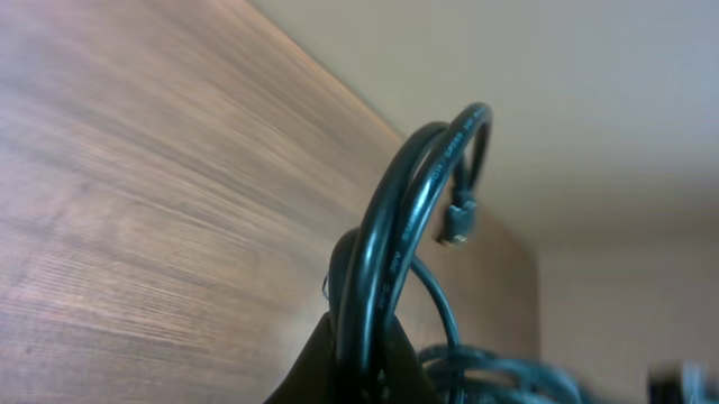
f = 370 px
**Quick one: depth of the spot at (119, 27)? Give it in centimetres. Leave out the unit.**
33.1

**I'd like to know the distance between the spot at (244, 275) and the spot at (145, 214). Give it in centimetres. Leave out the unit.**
10.8

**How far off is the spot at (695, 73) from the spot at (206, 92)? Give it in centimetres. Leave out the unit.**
57.1

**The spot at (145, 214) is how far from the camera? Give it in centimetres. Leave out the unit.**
31.5

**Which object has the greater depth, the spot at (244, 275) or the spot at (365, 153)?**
spot at (365, 153)

